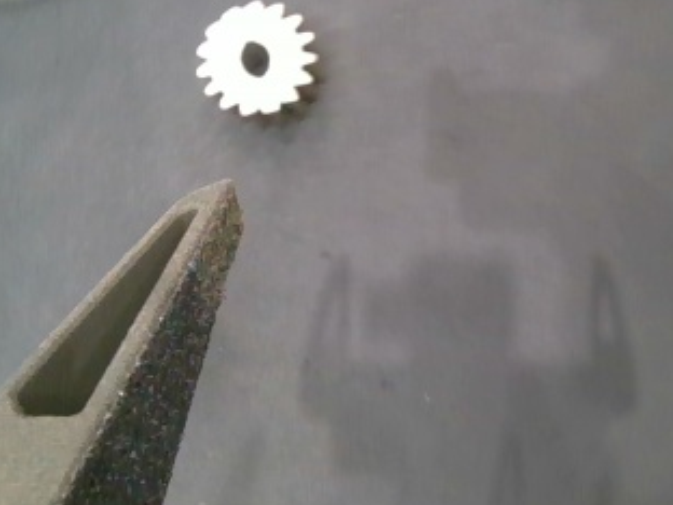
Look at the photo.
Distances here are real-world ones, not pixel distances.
**Between the point at column 447, row 128 and the point at column 128, row 432, how far is it?**
21.9 cm

**What is the depth separation between the point at column 128, row 432 and the point at column 249, row 482, the farther of the two?**
20.9 cm

**So how far away from us is the point at column 456, row 156 in this picture?**
28.1 cm

**distance camera the point at column 447, row 128**
28.2 cm

**please estimate depth for the point at column 37, row 249**
31.1 cm

